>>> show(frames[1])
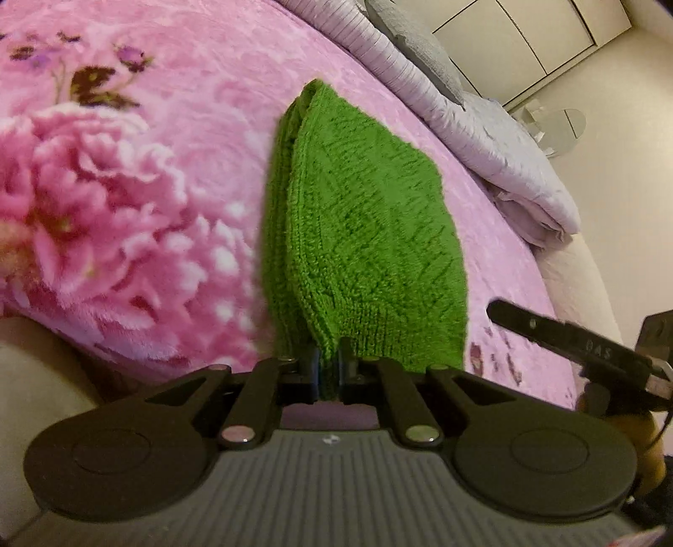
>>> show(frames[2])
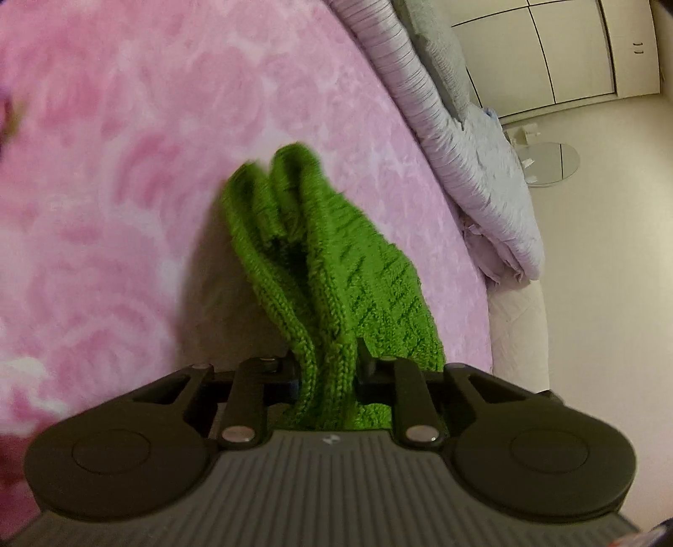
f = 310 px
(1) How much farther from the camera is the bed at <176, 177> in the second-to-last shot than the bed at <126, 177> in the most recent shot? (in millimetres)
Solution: 30 mm
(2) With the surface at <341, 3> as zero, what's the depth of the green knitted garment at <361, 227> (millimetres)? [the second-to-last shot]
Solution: -357 mm
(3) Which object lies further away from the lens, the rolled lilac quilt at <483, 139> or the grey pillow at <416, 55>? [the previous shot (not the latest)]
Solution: the rolled lilac quilt
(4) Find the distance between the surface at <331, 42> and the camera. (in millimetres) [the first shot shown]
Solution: 619 mm
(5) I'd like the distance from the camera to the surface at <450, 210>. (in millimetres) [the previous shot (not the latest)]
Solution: 564 mm
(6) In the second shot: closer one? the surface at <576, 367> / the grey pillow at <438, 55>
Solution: the grey pillow at <438, 55>
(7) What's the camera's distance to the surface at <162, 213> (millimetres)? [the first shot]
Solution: 151 mm
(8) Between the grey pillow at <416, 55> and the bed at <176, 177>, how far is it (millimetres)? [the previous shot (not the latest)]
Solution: 815 mm
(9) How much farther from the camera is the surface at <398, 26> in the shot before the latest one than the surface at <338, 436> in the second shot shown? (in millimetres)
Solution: 615 mm
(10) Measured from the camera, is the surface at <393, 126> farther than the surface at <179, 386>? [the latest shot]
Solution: yes
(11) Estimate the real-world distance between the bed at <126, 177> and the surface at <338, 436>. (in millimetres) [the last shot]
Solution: 161 mm
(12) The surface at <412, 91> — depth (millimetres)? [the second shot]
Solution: 605 mm
